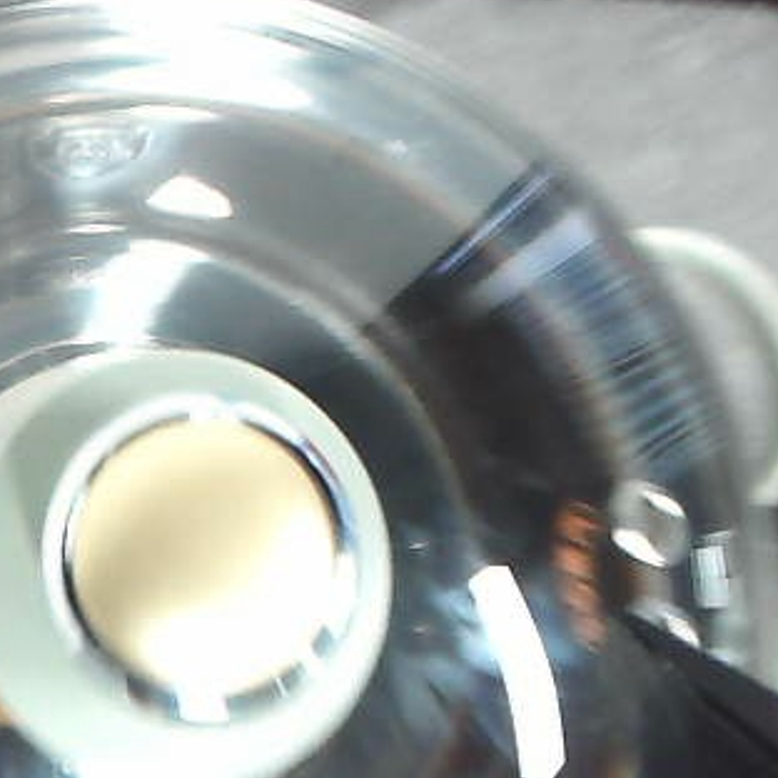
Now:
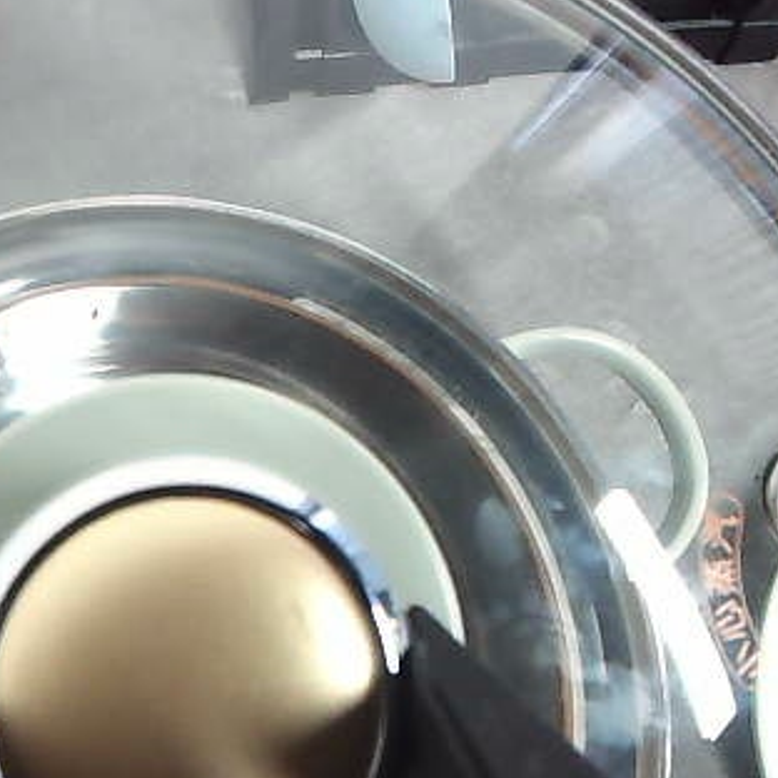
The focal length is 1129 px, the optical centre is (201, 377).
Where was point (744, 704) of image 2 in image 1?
out of view
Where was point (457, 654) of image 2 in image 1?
on the gripper
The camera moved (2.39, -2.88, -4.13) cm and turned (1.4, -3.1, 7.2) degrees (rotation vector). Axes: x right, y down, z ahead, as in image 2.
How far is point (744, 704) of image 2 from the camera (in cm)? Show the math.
Match in image 1: out of view, so can't triangulate
Depth by eye ≈ 16.5 cm
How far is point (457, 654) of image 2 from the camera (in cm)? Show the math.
Match in image 1: it moves with the camera, so can't triangulate
Depth by eye ≈ 10.4 cm
